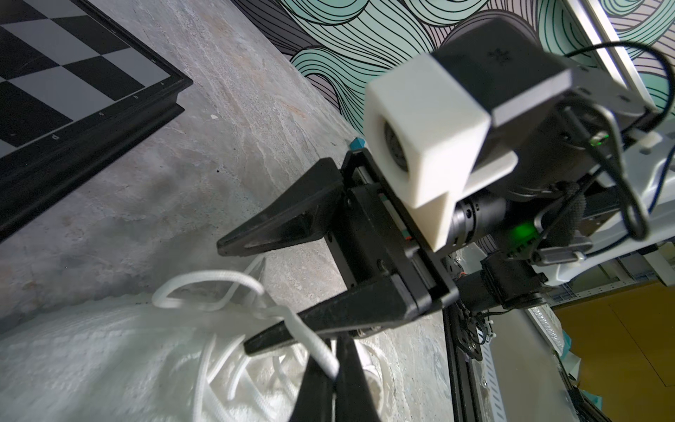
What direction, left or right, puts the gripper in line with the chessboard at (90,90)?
left
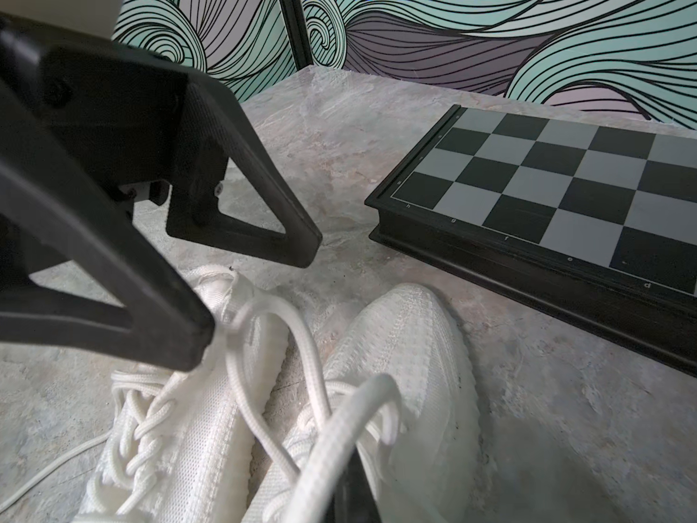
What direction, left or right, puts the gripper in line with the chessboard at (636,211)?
right
